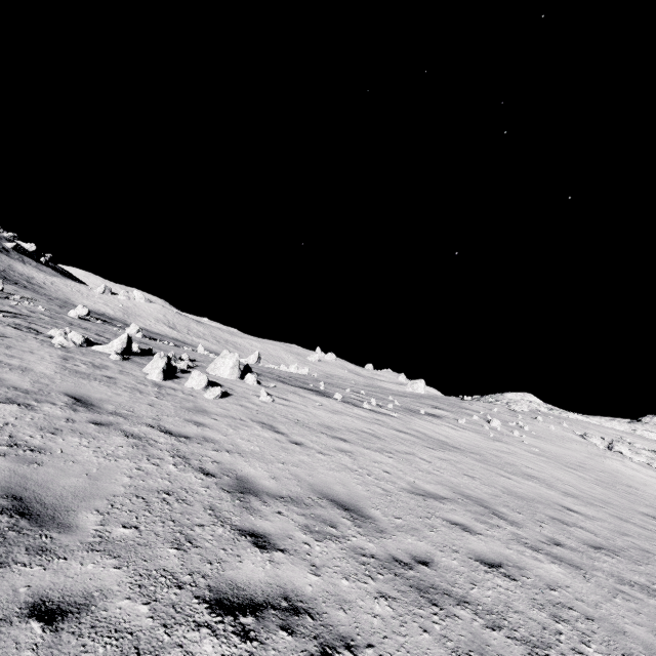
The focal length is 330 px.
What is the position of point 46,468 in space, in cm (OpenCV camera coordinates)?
(-354, 177, 413)

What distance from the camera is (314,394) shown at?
16.4m

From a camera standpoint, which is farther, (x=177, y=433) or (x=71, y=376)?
(x=71, y=376)

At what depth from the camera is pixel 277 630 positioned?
2.79m

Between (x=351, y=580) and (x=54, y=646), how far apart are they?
106 inches

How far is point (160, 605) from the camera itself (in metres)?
2.71

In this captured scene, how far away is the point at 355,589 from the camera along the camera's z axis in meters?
3.58

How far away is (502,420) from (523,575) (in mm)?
21105

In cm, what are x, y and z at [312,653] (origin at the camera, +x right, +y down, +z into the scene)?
(-13, 266, 268)

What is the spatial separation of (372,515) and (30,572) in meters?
4.40

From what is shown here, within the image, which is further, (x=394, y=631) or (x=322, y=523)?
(x=322, y=523)

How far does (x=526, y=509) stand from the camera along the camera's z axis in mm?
8312

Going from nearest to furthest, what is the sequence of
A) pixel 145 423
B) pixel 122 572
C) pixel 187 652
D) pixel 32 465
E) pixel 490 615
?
pixel 187 652 < pixel 122 572 < pixel 490 615 < pixel 32 465 < pixel 145 423

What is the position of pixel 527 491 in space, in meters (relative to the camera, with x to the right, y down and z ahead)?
(6.16, 5.05, 10.14)

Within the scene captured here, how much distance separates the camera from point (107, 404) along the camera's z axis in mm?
7082

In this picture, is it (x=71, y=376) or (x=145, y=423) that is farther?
(x=71, y=376)

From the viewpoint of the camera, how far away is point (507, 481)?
10.6 meters

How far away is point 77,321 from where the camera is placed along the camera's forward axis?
25.9 m

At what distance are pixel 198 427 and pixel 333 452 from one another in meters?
3.29

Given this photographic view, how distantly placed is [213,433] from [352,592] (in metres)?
4.59

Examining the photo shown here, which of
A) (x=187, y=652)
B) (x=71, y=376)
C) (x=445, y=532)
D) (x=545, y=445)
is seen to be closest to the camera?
(x=187, y=652)

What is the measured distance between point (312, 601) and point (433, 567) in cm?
210

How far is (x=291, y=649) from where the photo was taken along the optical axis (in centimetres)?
266
